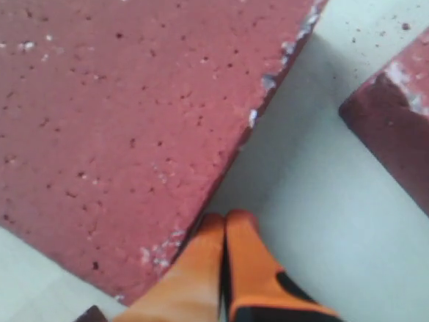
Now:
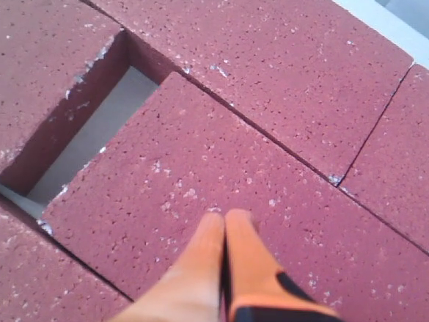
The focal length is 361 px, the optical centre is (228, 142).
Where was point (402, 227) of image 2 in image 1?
out of view
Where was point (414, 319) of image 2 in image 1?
out of view
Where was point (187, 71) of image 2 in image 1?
out of view
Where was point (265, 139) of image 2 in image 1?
out of view
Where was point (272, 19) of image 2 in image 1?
out of view
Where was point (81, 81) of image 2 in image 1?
moved
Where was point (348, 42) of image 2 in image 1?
out of view
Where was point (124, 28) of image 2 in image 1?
out of view
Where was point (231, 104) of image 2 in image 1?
out of view
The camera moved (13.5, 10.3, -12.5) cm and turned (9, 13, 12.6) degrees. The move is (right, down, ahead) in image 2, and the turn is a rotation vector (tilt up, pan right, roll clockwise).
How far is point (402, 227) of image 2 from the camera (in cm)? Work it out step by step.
Match in image 1: out of view, so can't triangulate
Depth by eye ≈ 22.0 cm
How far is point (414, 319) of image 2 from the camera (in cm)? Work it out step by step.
Match in image 1: out of view, so can't triangulate
Depth by eye ≈ 20.5 cm
